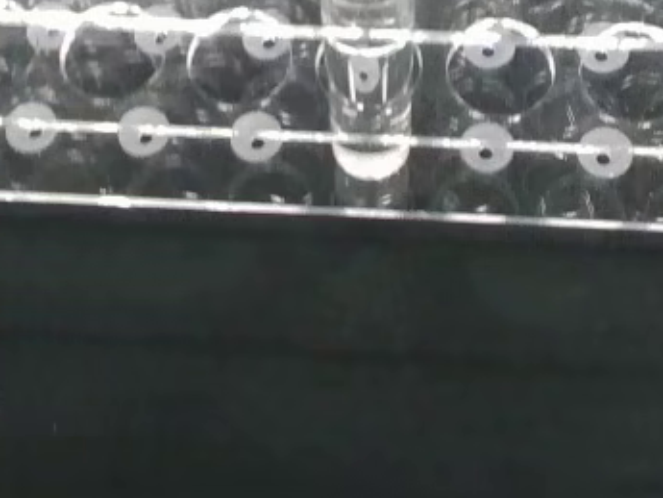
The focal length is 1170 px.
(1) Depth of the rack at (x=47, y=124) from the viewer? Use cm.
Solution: 24.9 centimeters.
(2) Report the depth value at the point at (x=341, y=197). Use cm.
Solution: 24.3 centimeters.
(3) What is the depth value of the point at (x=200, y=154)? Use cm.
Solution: 24.7 centimeters.
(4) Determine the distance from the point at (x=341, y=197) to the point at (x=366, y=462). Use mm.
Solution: 55 millimeters.
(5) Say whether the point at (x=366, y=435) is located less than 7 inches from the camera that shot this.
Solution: No.
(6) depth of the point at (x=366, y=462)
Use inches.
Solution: 8.8 inches.
